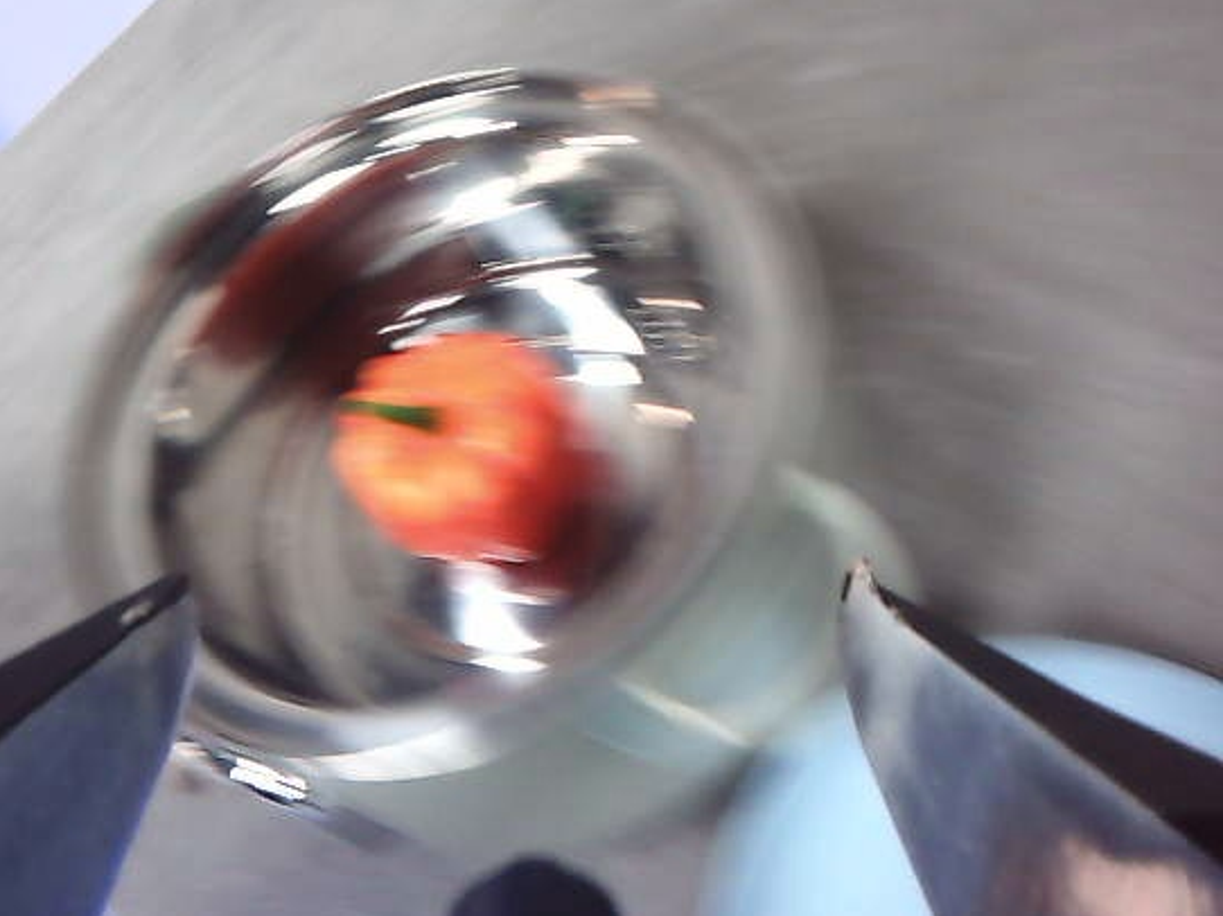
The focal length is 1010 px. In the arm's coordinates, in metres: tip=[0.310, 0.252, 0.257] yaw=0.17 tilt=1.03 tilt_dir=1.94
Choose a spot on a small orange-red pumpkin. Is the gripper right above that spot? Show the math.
Small orange-red pumpkin: at (459, 441)
Where the gripper would land: (743, 910)
Error right in the image ~ -0.061 m
Error up in the image ~ 0.118 m
Image right, in the arm's axes = (cos(yaw), sin(yaw)) = (cos(0.17), sin(0.17)) = (0.986, 0.169)
Image up, in the arm's axes = (-sin(yaw), cos(yaw)) = (-0.169, 0.986)
Move = error right * image right + error up * image up = -0.061 * (0.986, 0.169) + 0.118 * (-0.169, 0.986) = (-0.080, 0.106) m
Target = tip + move = (0.310, 0.252) + (-0.080, 0.106) = (0.230, 0.358) m
Distance to move = sqrt((-0.080)**2 + 0.106**2) = 0.133 m
Lined up (within 0.02 m)? 0.133 >= 0.02, so no
